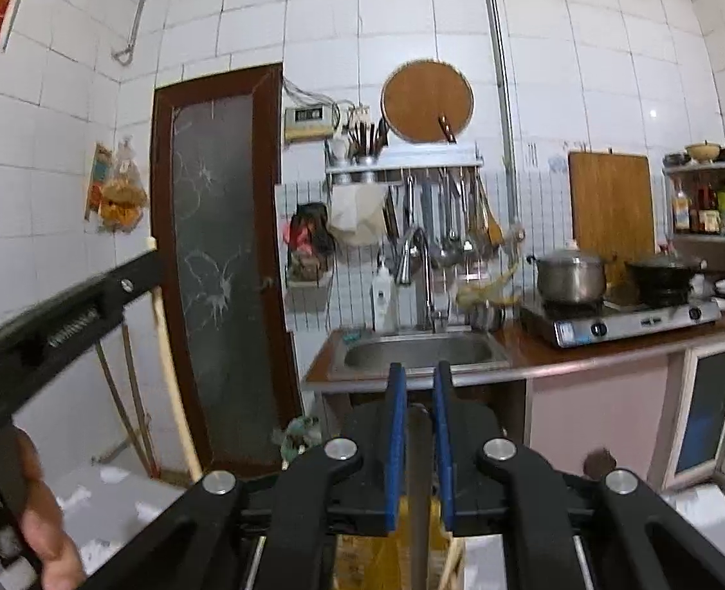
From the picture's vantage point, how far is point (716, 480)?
963 millimetres

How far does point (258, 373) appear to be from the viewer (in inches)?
66.41

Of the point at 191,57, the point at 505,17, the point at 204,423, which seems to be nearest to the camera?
the point at 505,17

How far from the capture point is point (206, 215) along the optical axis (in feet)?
5.235

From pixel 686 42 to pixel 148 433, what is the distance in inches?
138.18

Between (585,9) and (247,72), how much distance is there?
1606mm

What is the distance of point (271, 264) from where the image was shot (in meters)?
1.585

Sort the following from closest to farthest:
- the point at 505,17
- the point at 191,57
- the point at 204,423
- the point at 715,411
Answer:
the point at 715,411 < the point at 505,17 < the point at 191,57 < the point at 204,423

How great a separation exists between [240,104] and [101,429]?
60.30 inches

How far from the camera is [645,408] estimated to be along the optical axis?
1.045 metres

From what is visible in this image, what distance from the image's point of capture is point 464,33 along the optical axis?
1372 mm

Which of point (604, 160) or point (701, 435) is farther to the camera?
point (604, 160)

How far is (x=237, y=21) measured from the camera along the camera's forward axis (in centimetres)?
142.9

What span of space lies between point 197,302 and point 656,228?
2.105 metres

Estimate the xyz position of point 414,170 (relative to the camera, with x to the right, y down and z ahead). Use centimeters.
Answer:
(18.9, -46.4, 142.0)

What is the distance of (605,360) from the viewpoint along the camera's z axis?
95.4 cm

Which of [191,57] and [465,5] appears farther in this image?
[191,57]

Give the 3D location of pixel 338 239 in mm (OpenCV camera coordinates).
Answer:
(-88, -201, 1436)

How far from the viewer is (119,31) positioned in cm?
136.7

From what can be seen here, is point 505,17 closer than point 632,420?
No

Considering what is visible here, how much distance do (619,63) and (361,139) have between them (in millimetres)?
1286

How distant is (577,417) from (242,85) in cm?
179.0

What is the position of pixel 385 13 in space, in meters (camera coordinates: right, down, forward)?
(0.059, -1.190, 1.383)
